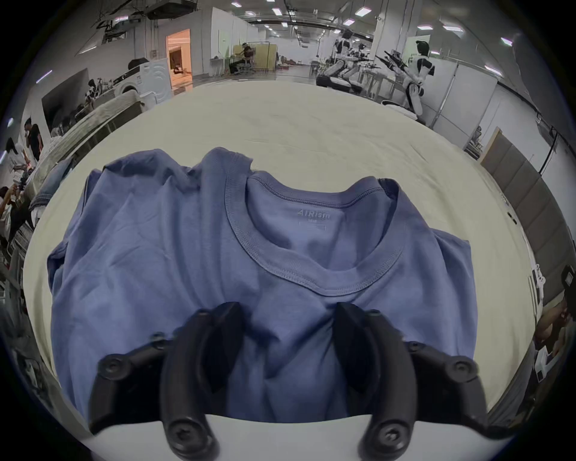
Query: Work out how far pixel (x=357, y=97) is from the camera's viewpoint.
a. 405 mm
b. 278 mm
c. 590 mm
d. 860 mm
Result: c
